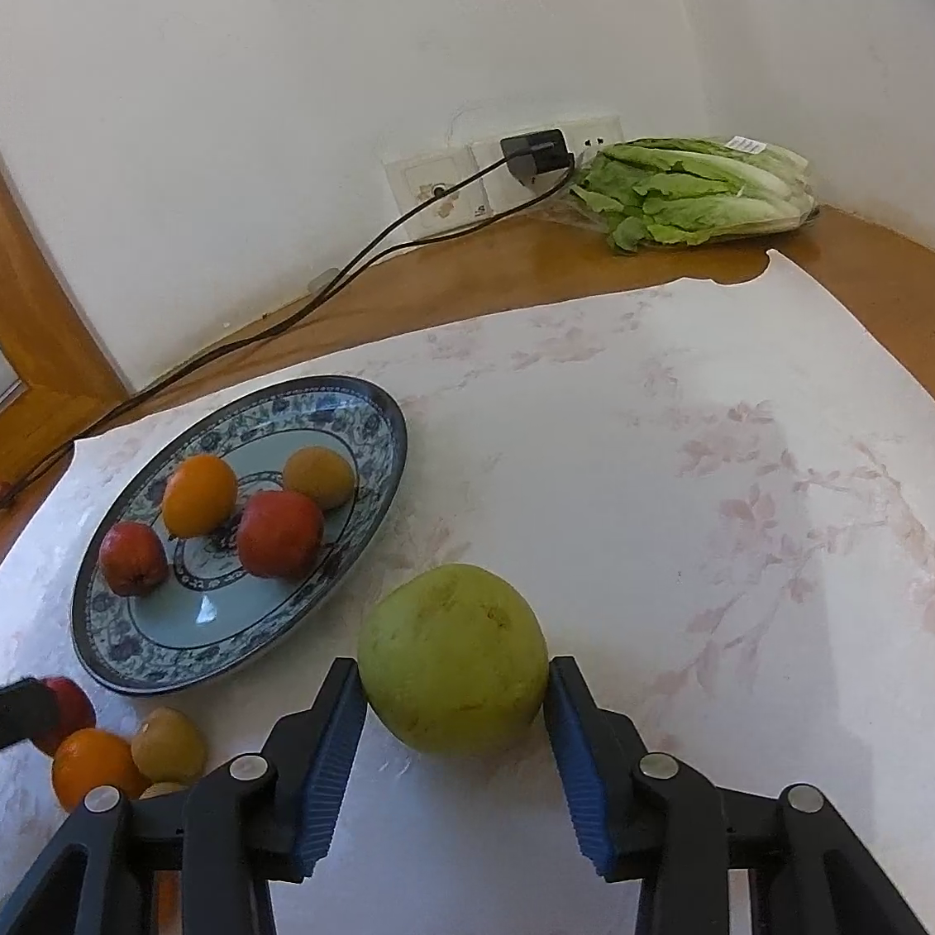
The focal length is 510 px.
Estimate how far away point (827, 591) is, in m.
0.116
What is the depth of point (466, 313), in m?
0.309
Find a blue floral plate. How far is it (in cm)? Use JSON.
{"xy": [210, 617], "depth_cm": 17.7}
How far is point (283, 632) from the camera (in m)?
0.143
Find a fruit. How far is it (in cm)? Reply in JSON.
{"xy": [454, 654], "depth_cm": 10.0}
